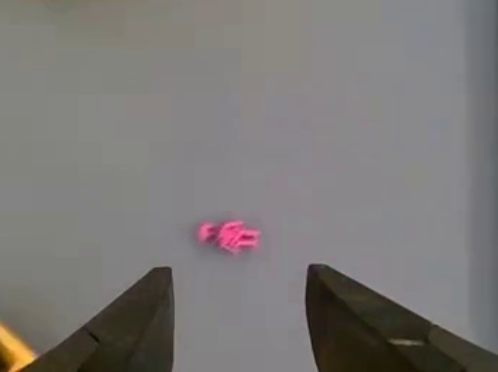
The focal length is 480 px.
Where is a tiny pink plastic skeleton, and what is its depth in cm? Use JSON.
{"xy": [229, 236], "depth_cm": 27.5}
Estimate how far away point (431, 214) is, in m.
0.309
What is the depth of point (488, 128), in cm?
31.9
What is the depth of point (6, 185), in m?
0.263
